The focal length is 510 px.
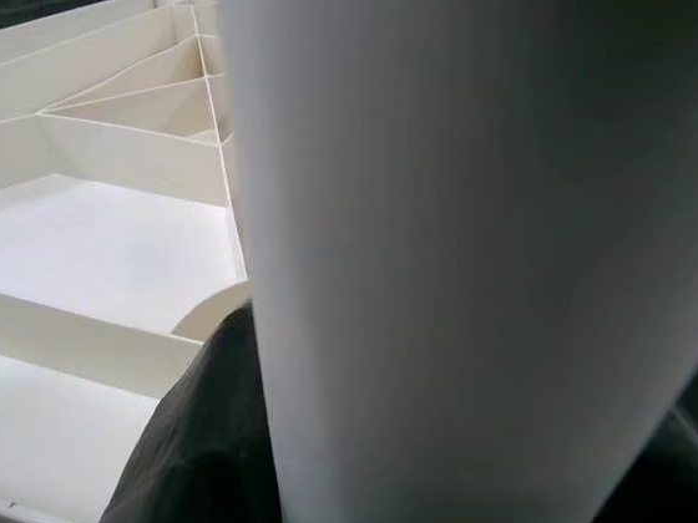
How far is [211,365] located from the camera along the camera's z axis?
65 millimetres

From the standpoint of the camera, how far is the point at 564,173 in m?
0.047

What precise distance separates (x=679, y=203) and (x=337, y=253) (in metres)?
0.035

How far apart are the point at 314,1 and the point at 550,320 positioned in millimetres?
41

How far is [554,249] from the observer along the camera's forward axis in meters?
0.051

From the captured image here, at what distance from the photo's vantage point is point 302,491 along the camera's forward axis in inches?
2.39

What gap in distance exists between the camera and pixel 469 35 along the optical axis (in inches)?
1.68

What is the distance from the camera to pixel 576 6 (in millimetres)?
40

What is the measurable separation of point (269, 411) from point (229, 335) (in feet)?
0.044

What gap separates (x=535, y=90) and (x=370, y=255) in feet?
0.074

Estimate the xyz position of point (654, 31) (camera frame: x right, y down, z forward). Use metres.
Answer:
(0.026, -0.019, 0.041)

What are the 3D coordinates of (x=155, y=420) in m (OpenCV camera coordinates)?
(-0.024, 0.020, 0.063)

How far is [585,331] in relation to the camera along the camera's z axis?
0.184 ft

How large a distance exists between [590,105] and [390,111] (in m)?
0.018

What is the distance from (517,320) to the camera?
5.6cm

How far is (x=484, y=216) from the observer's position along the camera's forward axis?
0.050 meters

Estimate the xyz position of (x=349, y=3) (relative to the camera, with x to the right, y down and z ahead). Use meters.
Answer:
(0.000, -0.023, 0.044)
